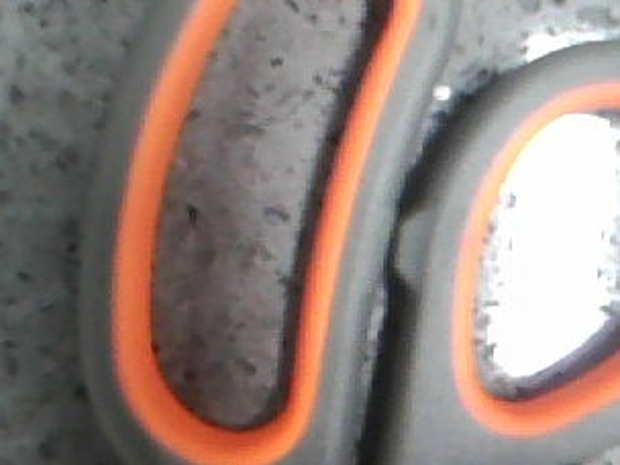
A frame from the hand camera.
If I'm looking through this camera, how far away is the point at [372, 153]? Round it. 11cm
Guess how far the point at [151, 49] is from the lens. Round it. 11cm
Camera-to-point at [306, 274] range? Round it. 12cm
